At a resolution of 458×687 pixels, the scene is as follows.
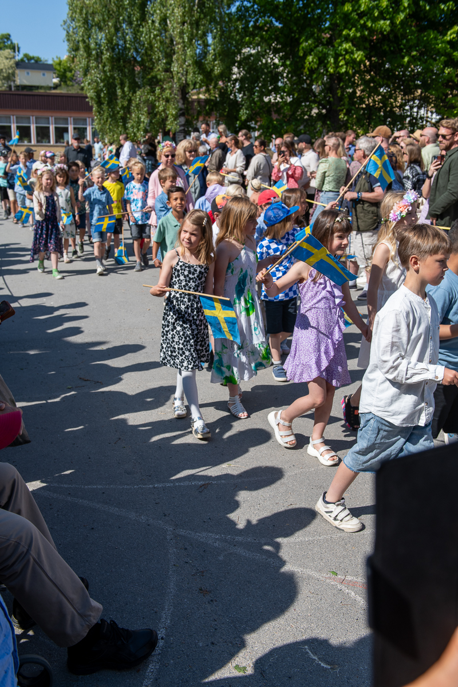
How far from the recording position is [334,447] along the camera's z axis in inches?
176

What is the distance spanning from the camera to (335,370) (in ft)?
13.4

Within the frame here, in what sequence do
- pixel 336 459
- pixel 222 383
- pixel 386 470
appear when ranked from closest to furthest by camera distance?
pixel 386 470
pixel 336 459
pixel 222 383

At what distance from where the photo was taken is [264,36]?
23297 mm

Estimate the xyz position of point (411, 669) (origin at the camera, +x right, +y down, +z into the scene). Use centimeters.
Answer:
(25, 45, 77)

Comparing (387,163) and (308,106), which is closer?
(387,163)

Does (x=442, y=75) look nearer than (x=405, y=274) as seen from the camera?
No

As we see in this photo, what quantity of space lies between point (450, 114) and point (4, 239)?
17.0 m

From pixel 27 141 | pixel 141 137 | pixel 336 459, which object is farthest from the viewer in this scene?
pixel 27 141

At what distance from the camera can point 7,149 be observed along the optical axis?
21.0 metres

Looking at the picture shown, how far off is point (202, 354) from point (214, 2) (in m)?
22.5

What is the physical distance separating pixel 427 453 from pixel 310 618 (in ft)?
7.27

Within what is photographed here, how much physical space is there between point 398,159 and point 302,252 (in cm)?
603

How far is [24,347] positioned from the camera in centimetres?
690

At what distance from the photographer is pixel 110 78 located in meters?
24.4

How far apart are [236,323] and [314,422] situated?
46.8 inches

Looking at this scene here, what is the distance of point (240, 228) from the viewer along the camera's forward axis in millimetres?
4695

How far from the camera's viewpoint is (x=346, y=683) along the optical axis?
2312mm

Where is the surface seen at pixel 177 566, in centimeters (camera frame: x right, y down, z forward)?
(-28, 121, 304)

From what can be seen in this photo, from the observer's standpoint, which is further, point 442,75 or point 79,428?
point 442,75

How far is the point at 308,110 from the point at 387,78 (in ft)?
10.8

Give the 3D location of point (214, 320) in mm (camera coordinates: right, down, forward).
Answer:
(-111, -172, 4246)

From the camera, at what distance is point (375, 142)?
27.1 feet
